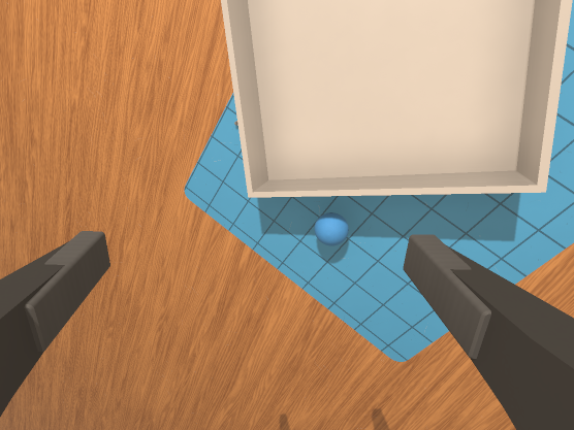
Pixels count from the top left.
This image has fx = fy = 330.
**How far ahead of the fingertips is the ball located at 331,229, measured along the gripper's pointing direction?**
~21.6cm.

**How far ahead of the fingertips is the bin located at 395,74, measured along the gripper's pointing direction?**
~23.5cm.

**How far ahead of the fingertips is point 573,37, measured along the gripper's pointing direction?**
~19.5cm.

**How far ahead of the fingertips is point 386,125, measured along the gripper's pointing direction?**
~23.5cm.

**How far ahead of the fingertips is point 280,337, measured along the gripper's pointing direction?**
~26.5cm.

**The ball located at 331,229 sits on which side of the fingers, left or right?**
Right.

